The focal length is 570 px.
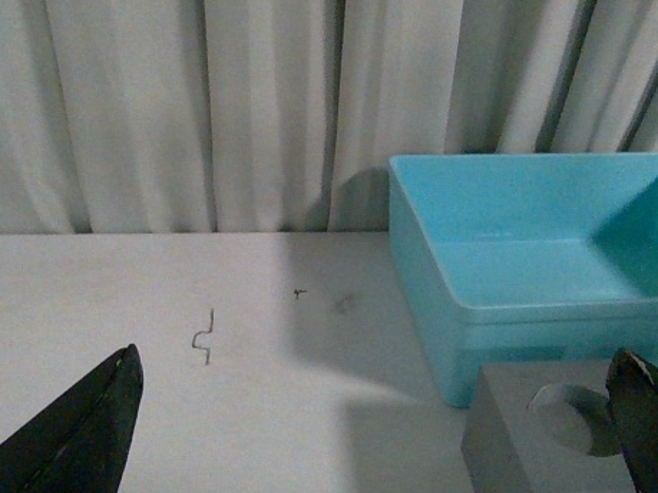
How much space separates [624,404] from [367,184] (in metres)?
0.500

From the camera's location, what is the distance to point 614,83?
1.783ft

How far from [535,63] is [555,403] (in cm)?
32.8

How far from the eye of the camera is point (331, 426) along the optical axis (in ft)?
1.345

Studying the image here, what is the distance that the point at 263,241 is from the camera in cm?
60.6

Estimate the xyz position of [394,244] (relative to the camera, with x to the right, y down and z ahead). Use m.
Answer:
(0.064, -0.002, 0.559)

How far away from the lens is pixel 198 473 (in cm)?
37.4

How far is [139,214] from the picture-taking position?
597 mm

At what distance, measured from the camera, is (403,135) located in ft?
1.822

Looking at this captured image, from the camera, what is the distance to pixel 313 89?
1.725ft

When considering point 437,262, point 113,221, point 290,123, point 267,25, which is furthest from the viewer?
point 113,221

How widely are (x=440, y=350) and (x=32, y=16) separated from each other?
0.439 m

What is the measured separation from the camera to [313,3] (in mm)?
482

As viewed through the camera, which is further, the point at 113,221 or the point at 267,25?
the point at 113,221

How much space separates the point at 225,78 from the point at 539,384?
357 mm

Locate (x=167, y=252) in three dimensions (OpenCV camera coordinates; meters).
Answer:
(-0.166, 0.007, 0.582)

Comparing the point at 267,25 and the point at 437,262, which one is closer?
the point at 437,262

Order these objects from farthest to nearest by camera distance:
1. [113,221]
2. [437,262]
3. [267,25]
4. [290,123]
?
[113,221] → [290,123] → [267,25] → [437,262]

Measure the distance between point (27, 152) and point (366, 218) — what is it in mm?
346

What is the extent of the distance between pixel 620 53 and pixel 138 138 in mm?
457

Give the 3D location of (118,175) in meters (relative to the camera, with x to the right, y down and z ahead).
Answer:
(-0.211, -0.071, 0.564)

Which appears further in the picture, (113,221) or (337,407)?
(113,221)

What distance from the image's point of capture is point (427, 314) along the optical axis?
1.482ft
